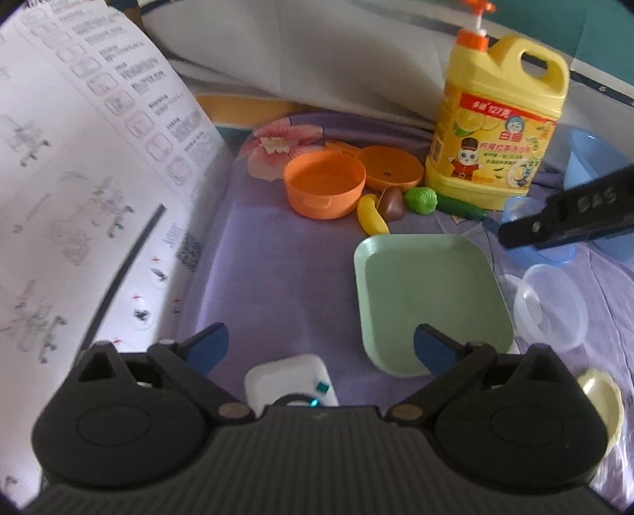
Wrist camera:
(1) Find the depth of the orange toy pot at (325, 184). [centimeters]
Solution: 34.5 cm
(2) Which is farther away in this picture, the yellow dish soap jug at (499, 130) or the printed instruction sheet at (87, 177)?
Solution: the yellow dish soap jug
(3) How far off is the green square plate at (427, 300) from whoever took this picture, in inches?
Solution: 10.0 in
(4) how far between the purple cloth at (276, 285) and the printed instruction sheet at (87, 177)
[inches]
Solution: 8.7 in
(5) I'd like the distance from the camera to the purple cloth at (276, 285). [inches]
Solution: 10.4 in
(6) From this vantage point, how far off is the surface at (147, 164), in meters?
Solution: 0.287 m
